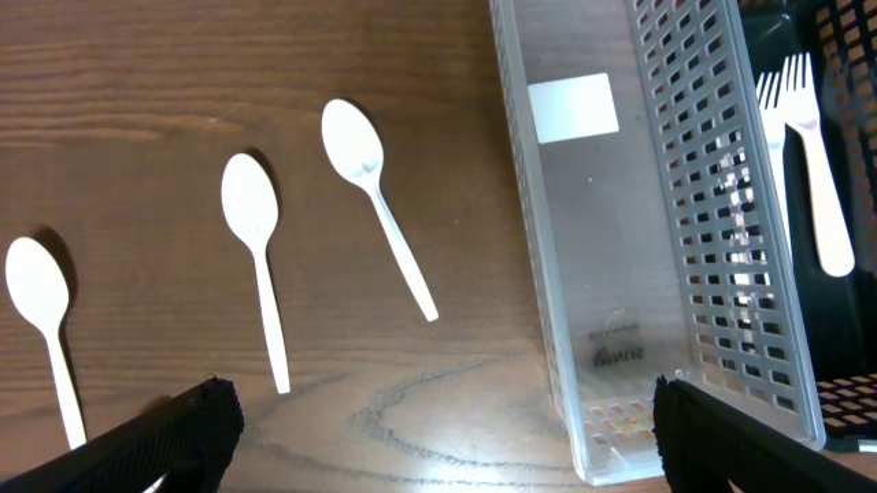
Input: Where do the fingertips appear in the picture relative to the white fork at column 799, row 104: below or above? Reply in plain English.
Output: In the picture, the fingertips are below the white fork at column 799, row 104.
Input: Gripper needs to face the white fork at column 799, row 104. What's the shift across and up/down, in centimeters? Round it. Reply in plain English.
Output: I'd say 26 cm to the right and 2 cm up.
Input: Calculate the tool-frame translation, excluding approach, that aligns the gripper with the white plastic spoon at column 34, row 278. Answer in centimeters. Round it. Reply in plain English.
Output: Aligning the claw with the white plastic spoon at column 34, row 278 in gripper coordinates takes 28 cm to the left and 8 cm down.
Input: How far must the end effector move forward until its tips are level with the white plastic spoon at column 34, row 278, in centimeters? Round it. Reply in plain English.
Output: 19 cm along the approach axis.
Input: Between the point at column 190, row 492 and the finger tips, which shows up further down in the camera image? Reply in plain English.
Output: In the camera image, the point at column 190, row 492 appears further down.
